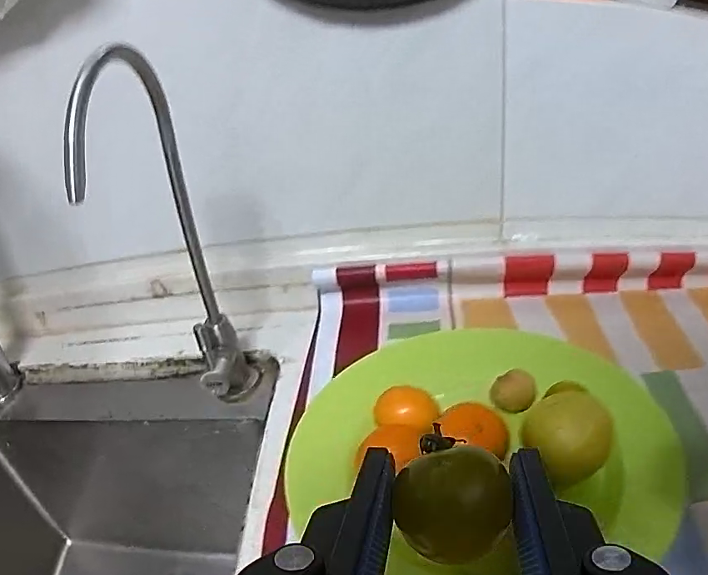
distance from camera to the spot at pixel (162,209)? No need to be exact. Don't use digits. four hundred twenty-five millimetres
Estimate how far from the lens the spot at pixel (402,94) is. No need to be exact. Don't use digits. three hundred sixty-three millimetres
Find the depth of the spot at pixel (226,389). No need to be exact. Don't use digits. three hundred fifty-one millimetres
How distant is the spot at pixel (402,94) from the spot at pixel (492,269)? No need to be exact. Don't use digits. one hundred fifty-six millimetres
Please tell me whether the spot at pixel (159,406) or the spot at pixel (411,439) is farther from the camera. the spot at pixel (159,406)
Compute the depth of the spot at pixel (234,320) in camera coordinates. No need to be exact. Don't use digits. four hundred forty-four millimetres
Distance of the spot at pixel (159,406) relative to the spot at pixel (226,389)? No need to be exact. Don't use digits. seventy-eight millimetres
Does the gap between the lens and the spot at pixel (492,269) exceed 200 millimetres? yes
